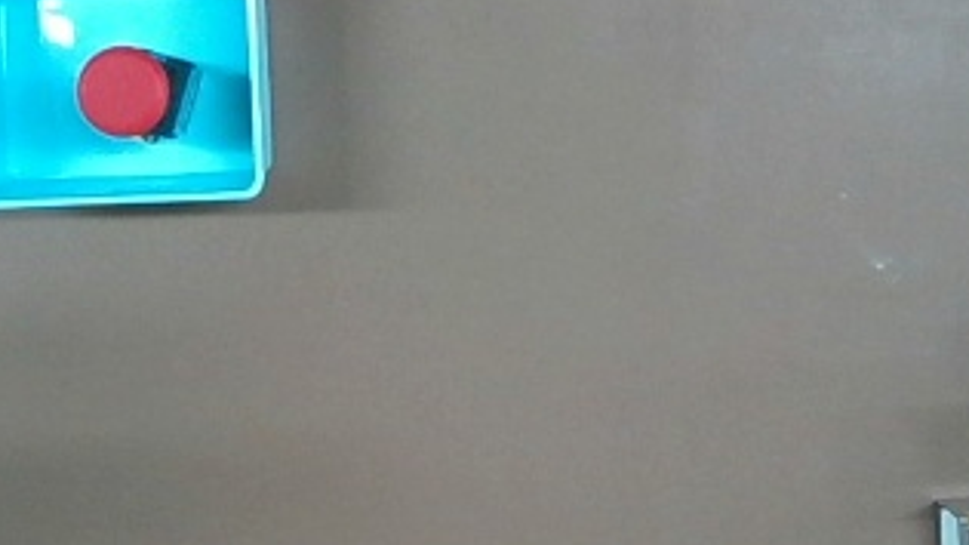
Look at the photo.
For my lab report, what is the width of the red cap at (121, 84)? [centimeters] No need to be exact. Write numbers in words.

four centimetres

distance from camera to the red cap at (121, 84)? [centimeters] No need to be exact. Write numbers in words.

fifty centimetres

